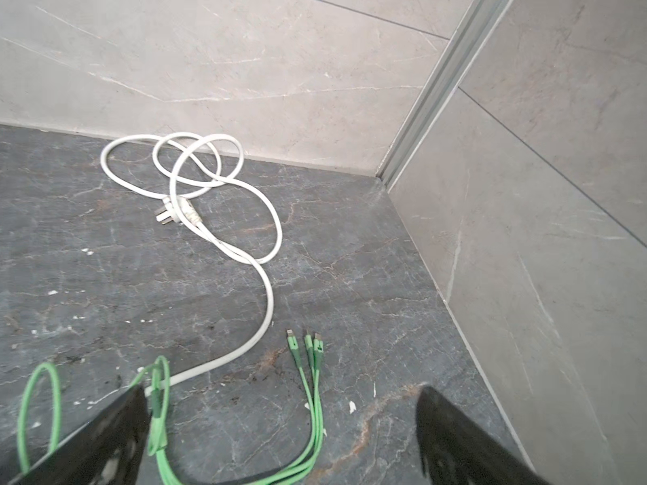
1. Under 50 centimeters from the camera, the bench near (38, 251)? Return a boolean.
True
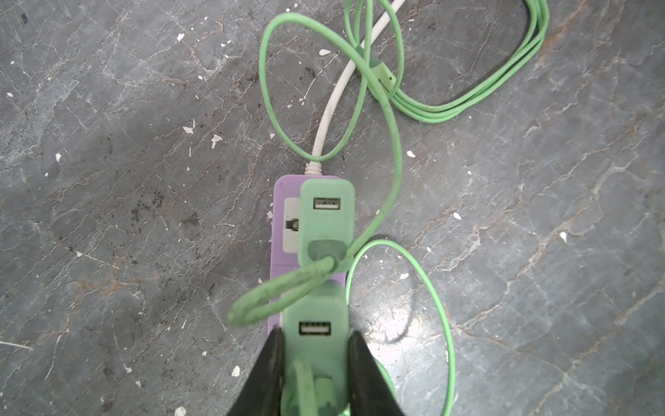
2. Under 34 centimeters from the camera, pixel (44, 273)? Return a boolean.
True
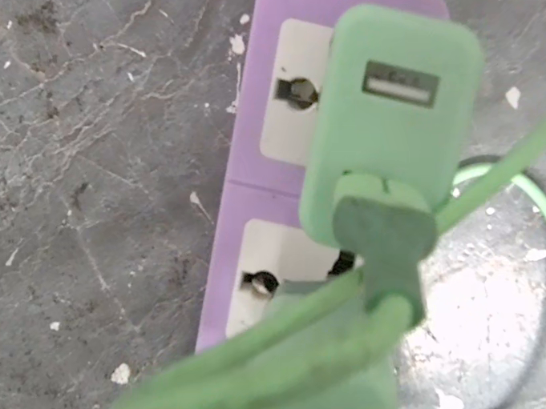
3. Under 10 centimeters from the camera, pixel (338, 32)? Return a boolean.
True
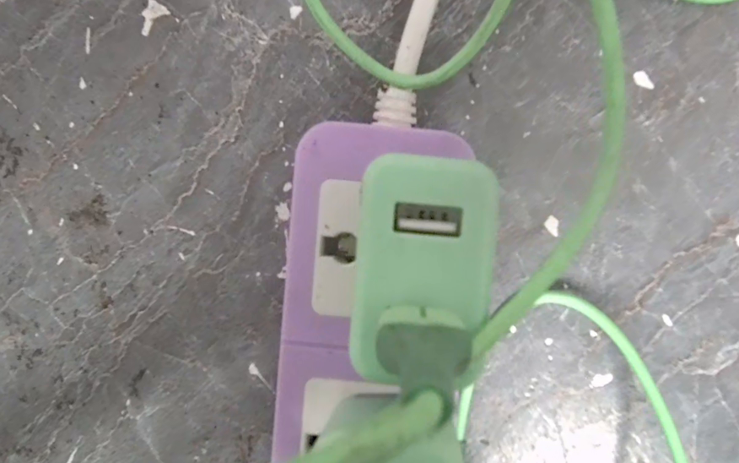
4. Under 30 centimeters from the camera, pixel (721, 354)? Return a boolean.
True
